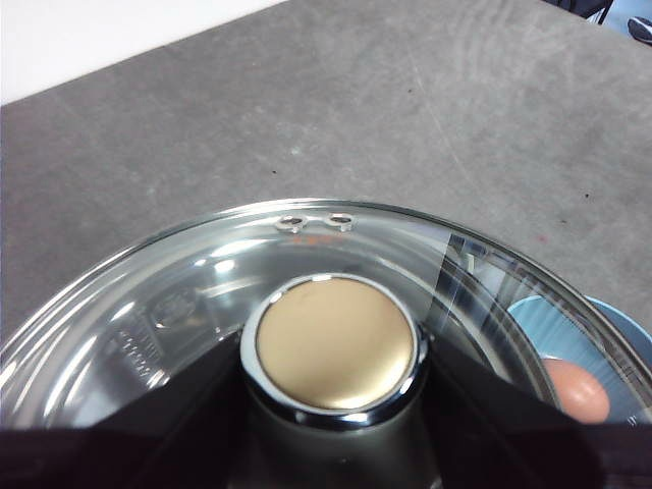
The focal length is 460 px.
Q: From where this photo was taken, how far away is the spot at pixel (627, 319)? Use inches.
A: The spot at pixel (627, 319) sits about 13 inches away.
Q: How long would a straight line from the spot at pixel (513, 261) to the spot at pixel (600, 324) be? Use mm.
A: roughly 36 millimetres
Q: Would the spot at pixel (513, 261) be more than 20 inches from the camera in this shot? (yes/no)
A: no
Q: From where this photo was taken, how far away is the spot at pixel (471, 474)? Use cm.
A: Somewhere near 9 centimetres.
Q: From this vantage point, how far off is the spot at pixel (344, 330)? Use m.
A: Around 0.10 metres.
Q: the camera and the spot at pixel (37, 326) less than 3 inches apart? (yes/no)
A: no
